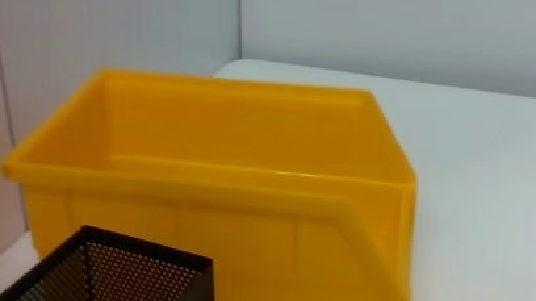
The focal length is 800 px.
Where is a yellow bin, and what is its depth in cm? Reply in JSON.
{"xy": [306, 216], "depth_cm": 40.1}
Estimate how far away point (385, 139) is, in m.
0.517
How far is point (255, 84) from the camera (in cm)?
52.0
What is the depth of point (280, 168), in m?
0.536
